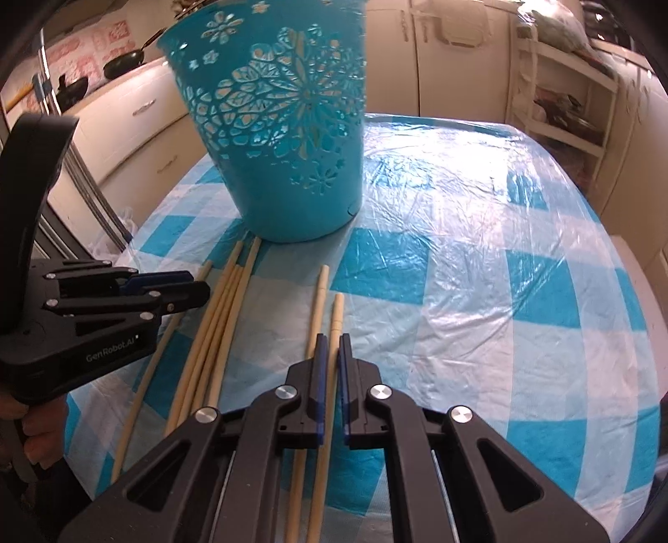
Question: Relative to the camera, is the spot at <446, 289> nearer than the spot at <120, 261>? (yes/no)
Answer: yes

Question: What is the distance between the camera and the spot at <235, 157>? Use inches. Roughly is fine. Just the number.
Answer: 5

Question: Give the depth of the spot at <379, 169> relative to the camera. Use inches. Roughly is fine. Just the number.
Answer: 9

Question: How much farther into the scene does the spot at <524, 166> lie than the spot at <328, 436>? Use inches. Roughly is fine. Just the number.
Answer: 4

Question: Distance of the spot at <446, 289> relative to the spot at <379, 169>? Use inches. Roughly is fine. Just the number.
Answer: 6

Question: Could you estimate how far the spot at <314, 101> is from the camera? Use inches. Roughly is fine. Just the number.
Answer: 4

